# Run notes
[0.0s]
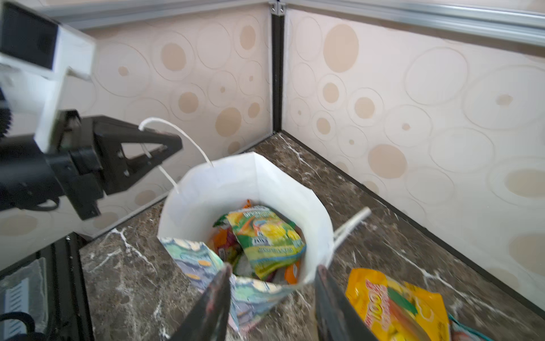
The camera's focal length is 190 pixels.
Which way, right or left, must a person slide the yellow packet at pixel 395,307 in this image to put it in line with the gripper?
left
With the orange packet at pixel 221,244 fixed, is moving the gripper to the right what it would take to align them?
No.
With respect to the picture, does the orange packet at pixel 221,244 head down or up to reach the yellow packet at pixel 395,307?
down
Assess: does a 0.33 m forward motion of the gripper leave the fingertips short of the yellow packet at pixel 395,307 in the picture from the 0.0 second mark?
No.
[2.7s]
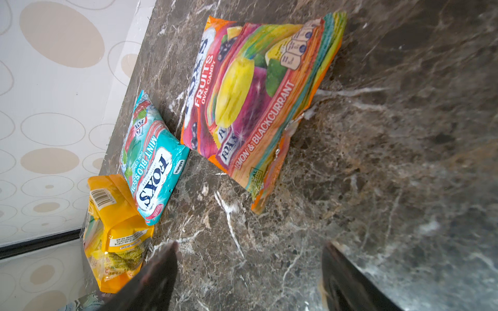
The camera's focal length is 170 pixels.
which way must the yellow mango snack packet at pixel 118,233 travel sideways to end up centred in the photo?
right
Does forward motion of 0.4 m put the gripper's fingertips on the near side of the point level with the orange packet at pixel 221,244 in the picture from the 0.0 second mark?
No.
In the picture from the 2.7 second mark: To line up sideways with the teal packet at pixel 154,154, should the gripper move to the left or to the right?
left
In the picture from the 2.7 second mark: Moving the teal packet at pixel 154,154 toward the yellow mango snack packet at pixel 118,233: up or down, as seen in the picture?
down
